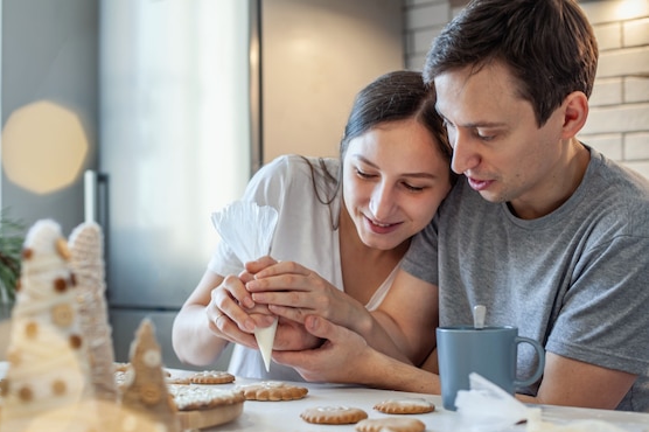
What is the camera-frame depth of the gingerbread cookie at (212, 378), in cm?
131.1
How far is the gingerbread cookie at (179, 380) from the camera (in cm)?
127.3
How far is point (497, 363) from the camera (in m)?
1.036
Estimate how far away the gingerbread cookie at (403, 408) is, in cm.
103.8
